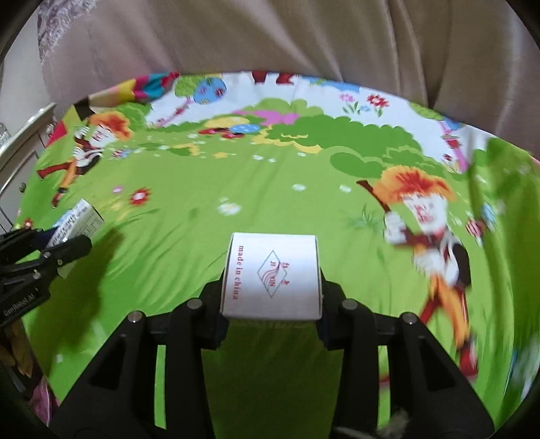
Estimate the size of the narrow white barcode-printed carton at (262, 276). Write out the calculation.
True size ≈ 4.0 cm
Edges: (224, 275), (320, 278)
Size in pixels = √((320 − 224)² + (278 − 275)²) = 96 px
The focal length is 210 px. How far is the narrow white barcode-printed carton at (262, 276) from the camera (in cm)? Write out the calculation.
Depth = focal length × true size ÷ size in pixels = 210 × 4.0 ÷ 96 = 8.8 cm
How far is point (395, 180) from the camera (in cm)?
22.2
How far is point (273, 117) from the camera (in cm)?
35.8
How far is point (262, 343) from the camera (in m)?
0.115
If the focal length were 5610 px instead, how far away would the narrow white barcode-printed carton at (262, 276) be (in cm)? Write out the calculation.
Depth = focal length × true size ÷ size in pixels = 5610 × 4.0 ÷ 96 = 233.8 cm
